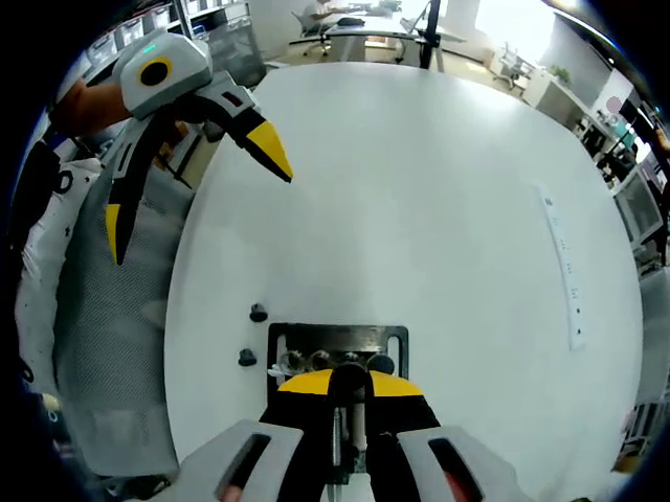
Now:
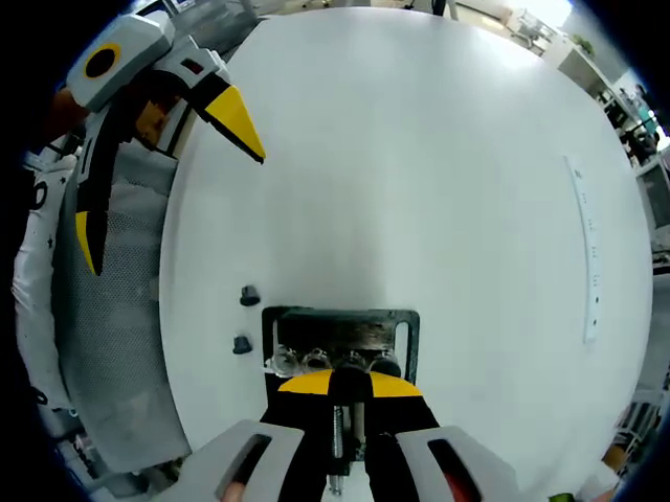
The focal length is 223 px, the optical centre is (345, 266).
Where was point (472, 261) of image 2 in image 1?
[452, 283]
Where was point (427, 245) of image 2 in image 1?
[412, 271]
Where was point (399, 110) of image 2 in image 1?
[388, 160]
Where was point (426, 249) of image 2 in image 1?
[411, 274]
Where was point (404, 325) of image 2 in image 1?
[395, 339]
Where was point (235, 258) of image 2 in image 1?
[245, 280]
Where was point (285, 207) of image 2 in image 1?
[292, 239]
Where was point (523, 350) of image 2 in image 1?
[508, 360]
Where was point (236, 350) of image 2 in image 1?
[241, 361]
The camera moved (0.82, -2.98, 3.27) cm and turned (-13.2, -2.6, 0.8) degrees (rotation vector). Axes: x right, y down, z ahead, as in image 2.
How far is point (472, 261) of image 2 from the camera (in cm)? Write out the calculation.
Match in image 1: (452, 283)
Lens distortion: too large to triangulate
Depth ≈ 18.6 cm
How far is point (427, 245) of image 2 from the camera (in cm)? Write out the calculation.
Match in image 1: (412, 271)
Lens distortion: small
With the camera's turn undone = (412, 271) rotated by (13.2, 2.6, -0.8) degrees = (425, 218)
Shift in y = 218 - 245 = -27 px
Pixels from centre = 218 - 266 = -48 px
Depth = (focal length · move down - pixels from centre · move ahead) / shift = (223 · (-2.98) - (-48) · 3.27) / (-27) = (-664.54 - (-156.96)) / (-27) = -507.58 / (-27) = 18.8 cm
